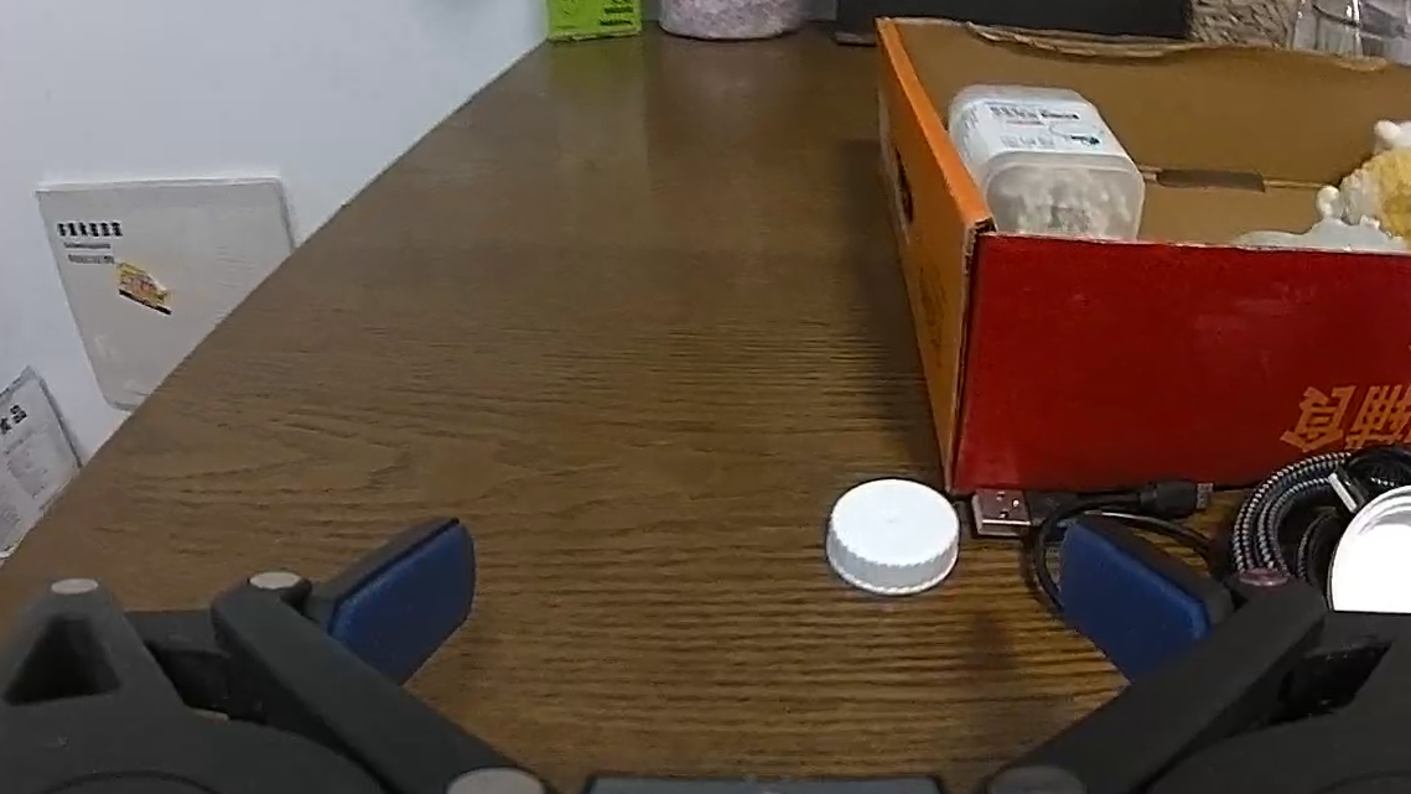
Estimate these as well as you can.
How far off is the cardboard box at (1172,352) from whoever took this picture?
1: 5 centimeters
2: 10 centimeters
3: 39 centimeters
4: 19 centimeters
4
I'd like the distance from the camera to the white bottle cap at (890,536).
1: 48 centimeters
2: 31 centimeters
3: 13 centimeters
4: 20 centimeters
4
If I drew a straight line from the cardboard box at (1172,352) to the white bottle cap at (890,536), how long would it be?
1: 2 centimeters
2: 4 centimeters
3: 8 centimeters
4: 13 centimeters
3
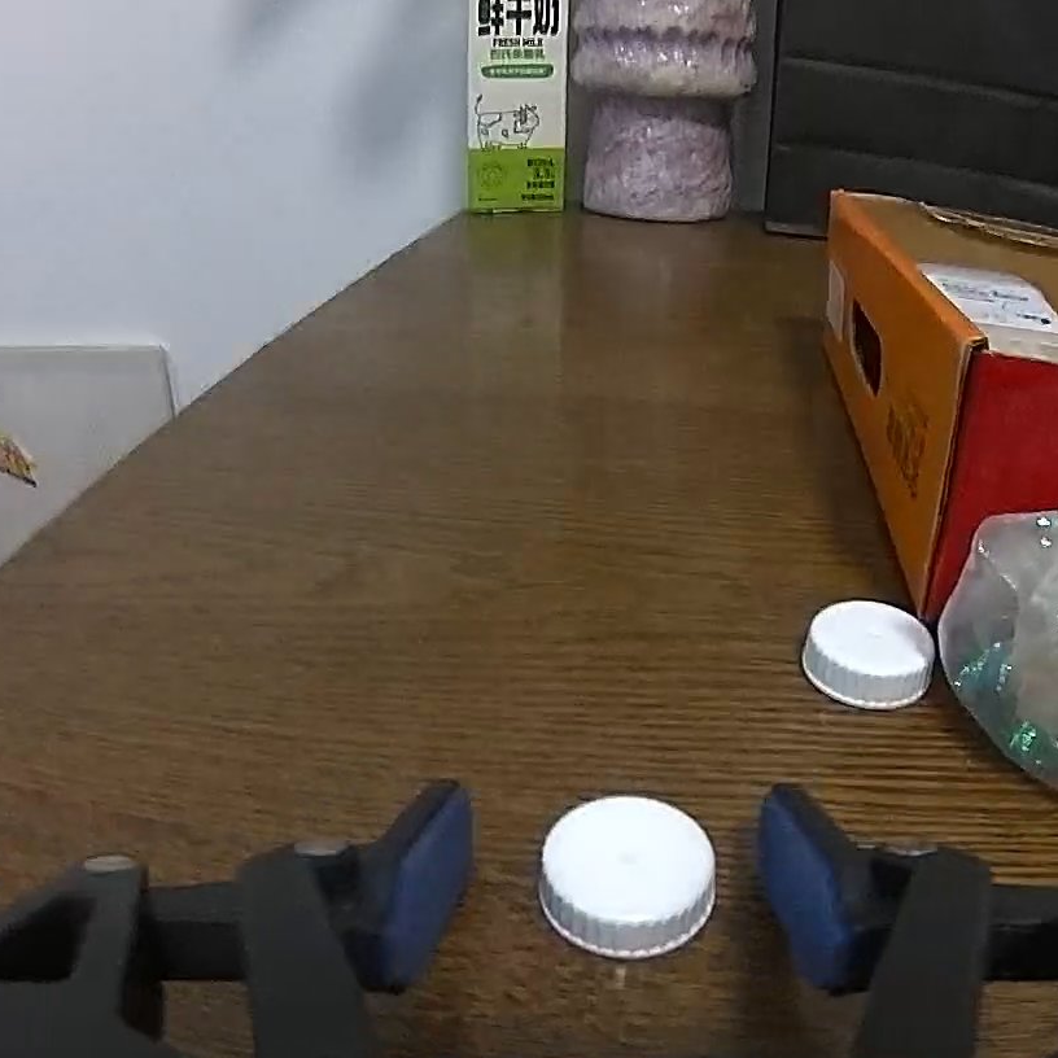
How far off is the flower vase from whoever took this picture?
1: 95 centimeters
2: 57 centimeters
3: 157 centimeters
2
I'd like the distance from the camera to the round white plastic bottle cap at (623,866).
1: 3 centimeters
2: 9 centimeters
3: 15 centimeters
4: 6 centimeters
3
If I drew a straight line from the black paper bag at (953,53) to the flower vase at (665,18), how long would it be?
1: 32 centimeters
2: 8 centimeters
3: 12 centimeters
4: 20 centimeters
4
